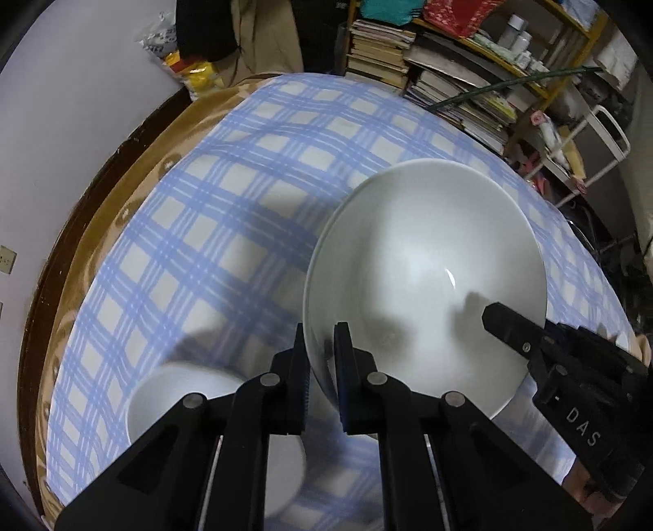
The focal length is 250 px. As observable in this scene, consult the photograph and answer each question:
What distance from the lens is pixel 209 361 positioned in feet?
0.523

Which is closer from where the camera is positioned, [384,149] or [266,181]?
[266,181]

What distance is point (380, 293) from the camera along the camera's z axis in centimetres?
15.6

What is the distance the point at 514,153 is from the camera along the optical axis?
0.708 meters

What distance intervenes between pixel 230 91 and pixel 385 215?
31.6cm

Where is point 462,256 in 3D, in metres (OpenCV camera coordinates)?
(0.092, -0.006, 0.149)

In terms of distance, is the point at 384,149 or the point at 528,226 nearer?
the point at 528,226

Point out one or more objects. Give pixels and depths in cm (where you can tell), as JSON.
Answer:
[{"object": "brown blanket", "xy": [135, 184]}, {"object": "checked tablecloth", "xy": [229, 196], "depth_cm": 19.8}, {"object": "large white bowl", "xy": [425, 278], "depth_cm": 15.8}, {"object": "smaller white bowl", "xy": [158, 395], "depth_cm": 11.5}]

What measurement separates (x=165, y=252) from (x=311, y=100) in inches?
9.06

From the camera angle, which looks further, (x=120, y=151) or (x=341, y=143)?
(x=120, y=151)

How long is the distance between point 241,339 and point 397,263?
117 millimetres

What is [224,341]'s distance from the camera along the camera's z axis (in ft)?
0.537

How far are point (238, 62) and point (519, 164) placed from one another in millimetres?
1075

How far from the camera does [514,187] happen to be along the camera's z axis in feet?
0.770

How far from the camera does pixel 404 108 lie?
259mm

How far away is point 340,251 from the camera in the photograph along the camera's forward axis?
0.412 feet

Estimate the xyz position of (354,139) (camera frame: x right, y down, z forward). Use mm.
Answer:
(31, -125, 225)

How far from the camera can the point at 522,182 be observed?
24.5cm
